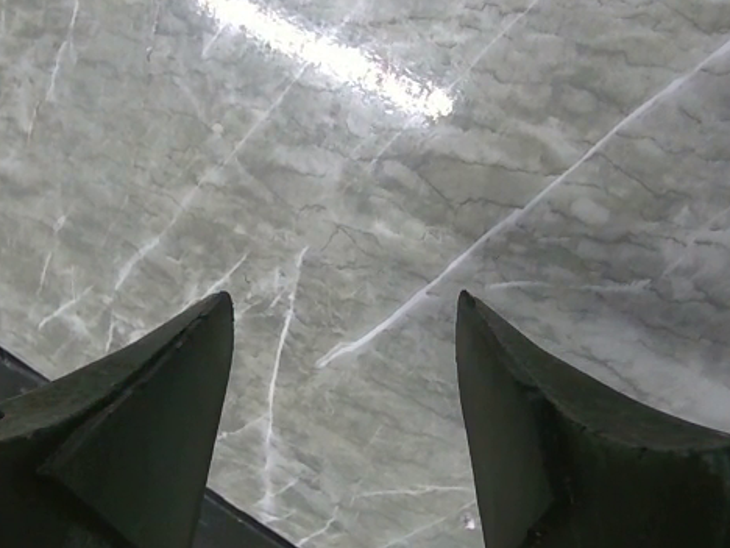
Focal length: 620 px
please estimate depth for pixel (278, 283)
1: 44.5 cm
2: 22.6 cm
2
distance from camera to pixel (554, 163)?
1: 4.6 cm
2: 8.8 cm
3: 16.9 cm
3
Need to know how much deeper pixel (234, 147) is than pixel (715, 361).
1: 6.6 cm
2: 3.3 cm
2
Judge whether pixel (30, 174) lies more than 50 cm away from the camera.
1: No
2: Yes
1
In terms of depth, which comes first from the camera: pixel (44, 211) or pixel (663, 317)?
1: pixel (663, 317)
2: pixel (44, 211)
1
